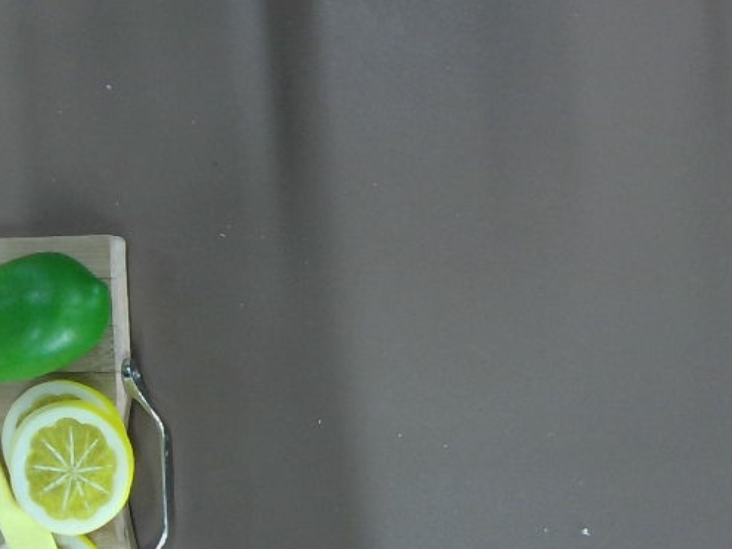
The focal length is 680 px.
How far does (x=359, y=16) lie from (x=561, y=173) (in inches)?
4.73

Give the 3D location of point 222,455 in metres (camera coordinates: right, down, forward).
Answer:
(-0.071, 0.089, 0.332)

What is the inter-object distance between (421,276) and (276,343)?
0.252ft

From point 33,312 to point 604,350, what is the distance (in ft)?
0.827

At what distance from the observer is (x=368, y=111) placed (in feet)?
1.072

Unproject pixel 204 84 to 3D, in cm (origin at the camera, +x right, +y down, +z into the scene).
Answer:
(-7.8, -9.2, 33.1)

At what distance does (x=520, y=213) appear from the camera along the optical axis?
32.3 cm

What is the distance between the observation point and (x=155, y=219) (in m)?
0.333

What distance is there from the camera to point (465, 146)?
0.324 m

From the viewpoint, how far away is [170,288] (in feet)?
1.092

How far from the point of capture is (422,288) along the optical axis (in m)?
0.326

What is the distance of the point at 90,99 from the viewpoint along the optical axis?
1.098 ft

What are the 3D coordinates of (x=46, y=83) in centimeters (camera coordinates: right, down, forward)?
(-15.8, -9.4, 33.6)

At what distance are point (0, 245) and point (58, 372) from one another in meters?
0.067

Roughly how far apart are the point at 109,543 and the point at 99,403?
0.071m

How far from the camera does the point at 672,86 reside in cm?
31.8

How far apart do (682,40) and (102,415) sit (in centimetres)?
31.4

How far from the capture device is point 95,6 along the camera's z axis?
334 mm
